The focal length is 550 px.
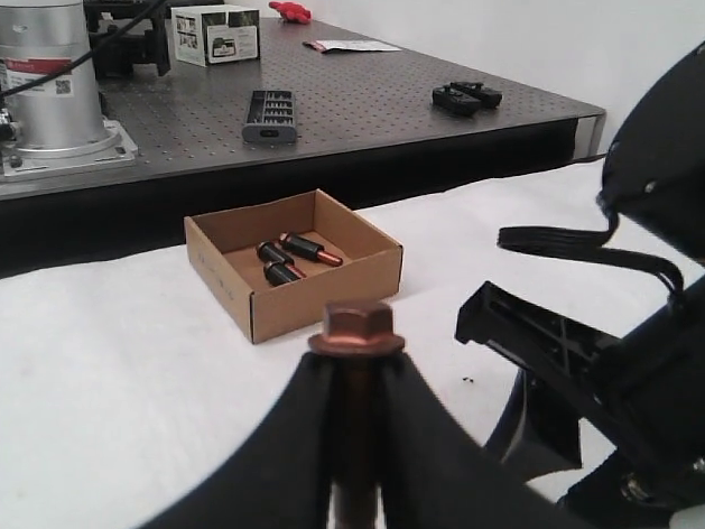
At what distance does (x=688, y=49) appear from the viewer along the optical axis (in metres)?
0.76

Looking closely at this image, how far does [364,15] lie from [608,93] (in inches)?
28.64

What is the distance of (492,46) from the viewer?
3.470 feet

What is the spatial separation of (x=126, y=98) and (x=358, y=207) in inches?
15.11

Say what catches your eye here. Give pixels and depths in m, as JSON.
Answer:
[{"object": "copper-coloured hex-head bolt", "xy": [351, 331], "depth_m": 0.109}]

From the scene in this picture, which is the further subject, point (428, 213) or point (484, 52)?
point (484, 52)

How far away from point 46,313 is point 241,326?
0.519 feet

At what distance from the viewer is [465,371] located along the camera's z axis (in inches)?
16.52

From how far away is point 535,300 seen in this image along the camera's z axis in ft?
1.66

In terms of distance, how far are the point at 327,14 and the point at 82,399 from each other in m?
1.42

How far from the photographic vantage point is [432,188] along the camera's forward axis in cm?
76.8

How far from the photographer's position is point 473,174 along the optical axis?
79.9cm

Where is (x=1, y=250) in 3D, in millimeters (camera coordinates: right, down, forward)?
(-324, -13, 516)

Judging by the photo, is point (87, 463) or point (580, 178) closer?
point (87, 463)

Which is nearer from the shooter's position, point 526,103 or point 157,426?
point 157,426

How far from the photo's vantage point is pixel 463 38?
111.9cm

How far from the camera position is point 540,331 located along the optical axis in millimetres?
219

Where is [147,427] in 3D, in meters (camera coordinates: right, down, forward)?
(-0.130, 0.103, 0.359)
